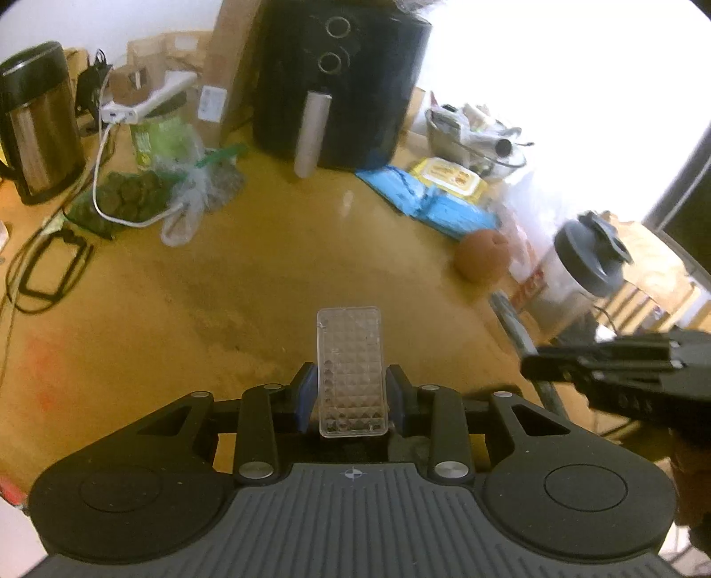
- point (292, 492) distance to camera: 2.1 in
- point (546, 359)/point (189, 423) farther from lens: point (546, 359)
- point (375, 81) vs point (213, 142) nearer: point (375, 81)
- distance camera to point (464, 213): 18.6 in
